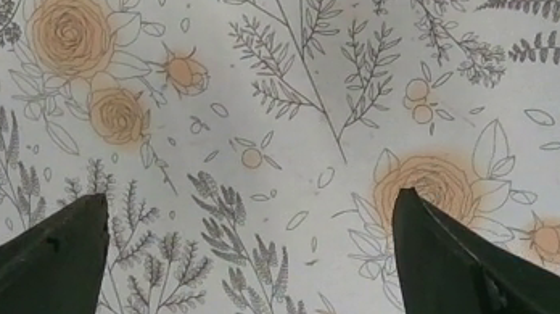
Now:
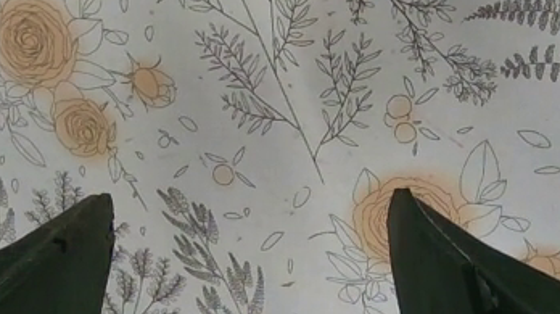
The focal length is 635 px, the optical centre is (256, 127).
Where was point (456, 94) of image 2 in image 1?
[468, 77]
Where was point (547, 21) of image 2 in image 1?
[550, 10]
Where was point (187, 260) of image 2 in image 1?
[214, 242]
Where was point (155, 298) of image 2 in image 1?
[181, 282]
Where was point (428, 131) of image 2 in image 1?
[444, 112]
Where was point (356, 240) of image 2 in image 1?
[376, 217]
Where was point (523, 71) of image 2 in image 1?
[529, 55]
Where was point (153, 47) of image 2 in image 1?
[188, 38]
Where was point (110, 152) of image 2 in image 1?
[143, 138]
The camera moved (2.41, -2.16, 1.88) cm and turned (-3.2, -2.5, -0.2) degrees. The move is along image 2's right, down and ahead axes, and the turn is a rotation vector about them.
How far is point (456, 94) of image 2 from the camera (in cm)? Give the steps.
Match in image 1: (468, 77)
Lens distortion: small
With the camera's turn undone = (468, 77) rotated by (3.2, 2.5, 0.2) degrees = (501, 41)
Shift in y = 41 − 94 = -53 px
Pixels from centre = 41 − 127 = -86 px
Depth = (focal length × move down − pixels from centre × move ahead) ÷ shift = (635 × (-2.16) − (-86) × 1.88) ÷ (-53) = (-1371.6 − (-161.68)) ÷ (-53) = -1209.92 ÷ (-53) = 22.8 cm
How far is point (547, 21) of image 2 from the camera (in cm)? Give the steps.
Match in image 1: (550, 10)
Lens distortion: small
With the camera's turn undone = (550, 10) rotated by (3.2, 2.5, 0.2) degrees = (589, -29)
Shift in y = -29 − 21 = -50 px
Pixels from centre = -29 − 127 = -156 px
Depth = (focal length × move down − pixels from centre × move ahead) ÷ shift = (635 × (-2.16) − (-156) × 1.88) ÷ (-50) = (-1371.6 − (-293.28)) ÷ (-50) = -1078.32 ÷ (-50) = 21.6 cm
